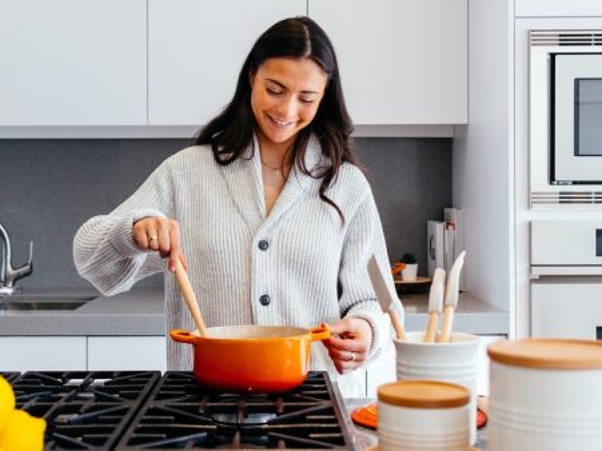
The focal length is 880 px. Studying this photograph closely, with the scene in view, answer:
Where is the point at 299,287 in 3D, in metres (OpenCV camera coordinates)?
(0.00, 0.12, 1.65)

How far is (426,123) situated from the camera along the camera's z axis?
2755mm

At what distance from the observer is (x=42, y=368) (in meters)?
2.39

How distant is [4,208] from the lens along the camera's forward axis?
305cm

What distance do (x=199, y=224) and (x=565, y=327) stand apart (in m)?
1.18

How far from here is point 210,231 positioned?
166 cm

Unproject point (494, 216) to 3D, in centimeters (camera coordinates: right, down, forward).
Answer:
(55, -2, 252)

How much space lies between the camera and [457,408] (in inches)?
29.5

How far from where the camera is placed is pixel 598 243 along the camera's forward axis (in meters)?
2.39

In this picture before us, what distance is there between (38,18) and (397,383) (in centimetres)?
223

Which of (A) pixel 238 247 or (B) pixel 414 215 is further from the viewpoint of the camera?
(B) pixel 414 215

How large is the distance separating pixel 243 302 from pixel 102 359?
0.89m

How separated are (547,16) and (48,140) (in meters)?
1.70

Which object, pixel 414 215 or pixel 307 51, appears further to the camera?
pixel 414 215

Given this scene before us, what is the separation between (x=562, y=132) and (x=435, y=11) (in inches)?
24.4

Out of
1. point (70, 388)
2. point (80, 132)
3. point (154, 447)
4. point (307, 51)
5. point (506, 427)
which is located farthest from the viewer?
point (80, 132)

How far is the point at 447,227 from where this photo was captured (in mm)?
2944

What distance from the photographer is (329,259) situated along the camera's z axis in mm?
1665

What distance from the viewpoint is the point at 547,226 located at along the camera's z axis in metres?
2.37

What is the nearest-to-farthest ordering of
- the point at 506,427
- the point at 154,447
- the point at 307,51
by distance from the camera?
the point at 506,427 → the point at 154,447 → the point at 307,51

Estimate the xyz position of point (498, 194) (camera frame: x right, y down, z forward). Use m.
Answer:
(0.55, -0.09, 2.49)

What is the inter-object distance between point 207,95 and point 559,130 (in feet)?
3.43

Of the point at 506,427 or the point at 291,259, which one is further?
the point at 291,259
